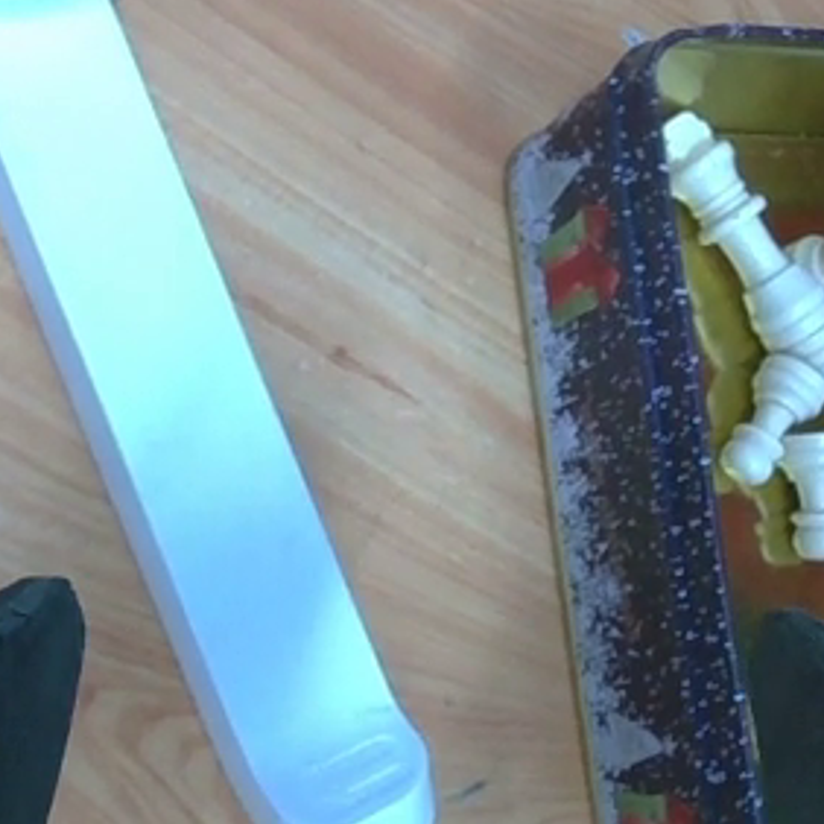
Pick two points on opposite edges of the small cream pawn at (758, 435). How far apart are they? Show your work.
Actual size ≈ 2.9 cm
Endpoints: (730, 477), (807, 363)
Apparent size = √((807 - 730)² + (477 - 363)²) = 138 px
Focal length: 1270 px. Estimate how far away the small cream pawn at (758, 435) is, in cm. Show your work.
Depth = focal length · actual size / apparent size = 1270 · 2.9 / 138 = 26.7 cm
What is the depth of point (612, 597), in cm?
24.3
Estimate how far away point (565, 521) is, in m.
0.26
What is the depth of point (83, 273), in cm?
21.5
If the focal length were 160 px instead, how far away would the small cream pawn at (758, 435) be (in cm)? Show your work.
Depth = focal length · actual size / apparent size = 160 · 2.9 / 138 = 3.4 cm
